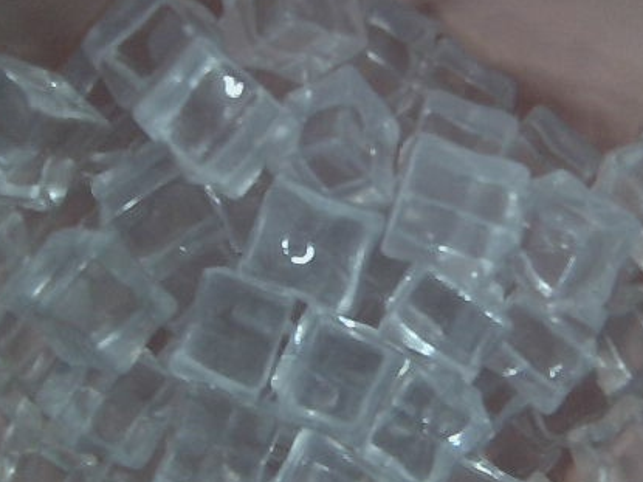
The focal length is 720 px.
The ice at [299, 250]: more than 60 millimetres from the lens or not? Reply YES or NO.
YES.

